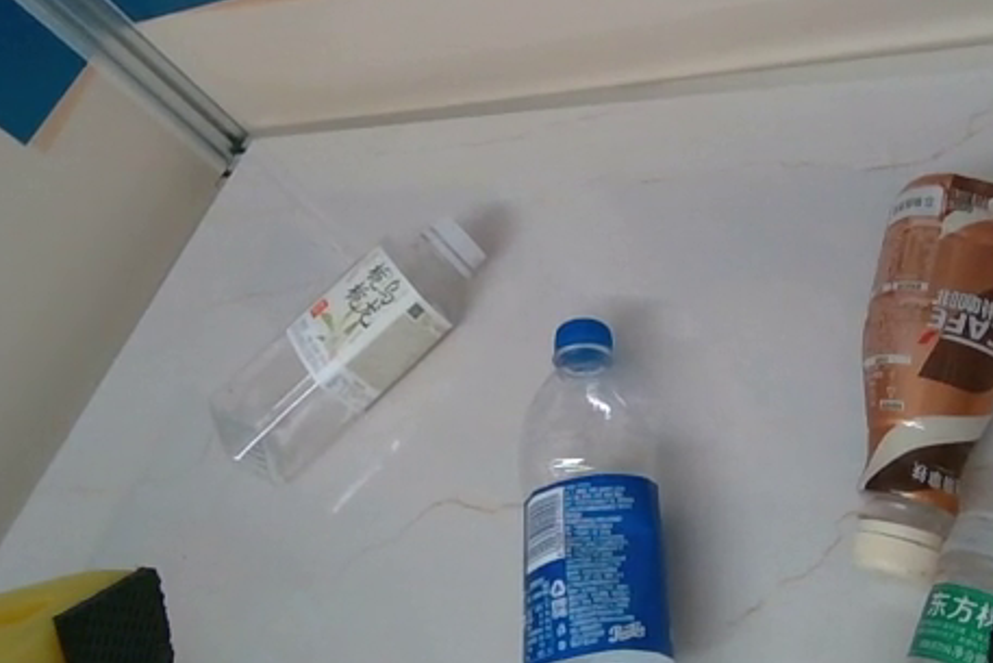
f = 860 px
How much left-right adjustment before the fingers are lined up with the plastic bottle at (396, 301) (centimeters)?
left 10.7
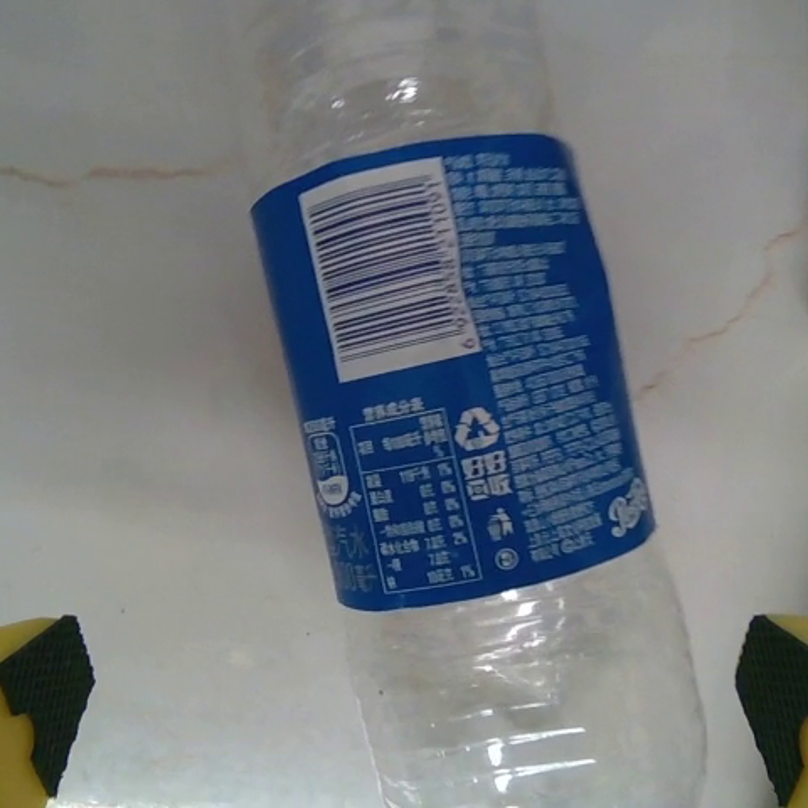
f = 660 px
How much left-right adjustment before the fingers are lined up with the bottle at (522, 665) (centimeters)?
right 2.0
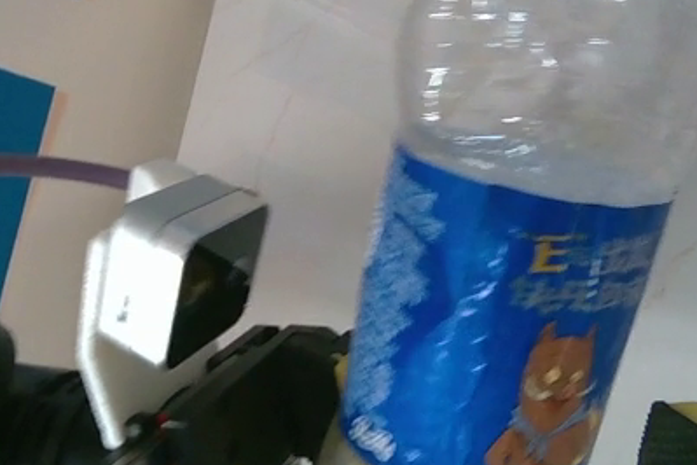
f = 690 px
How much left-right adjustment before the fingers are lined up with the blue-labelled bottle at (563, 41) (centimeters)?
right 5.0
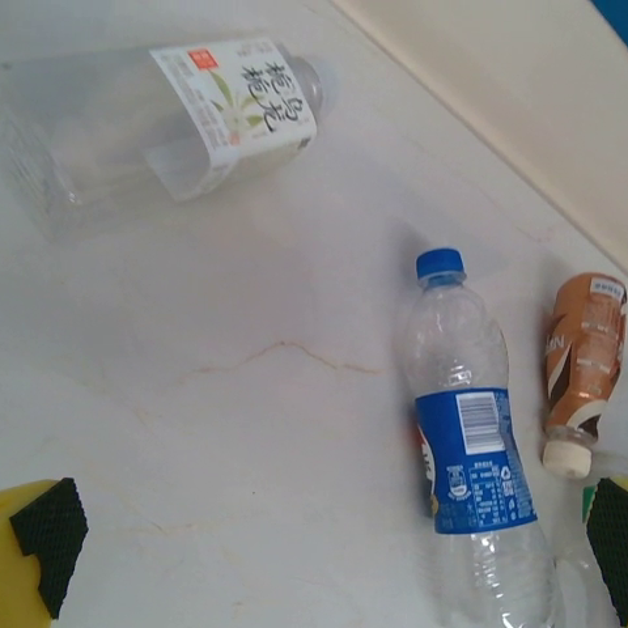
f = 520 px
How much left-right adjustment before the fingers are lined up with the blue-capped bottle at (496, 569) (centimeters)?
right 8.8
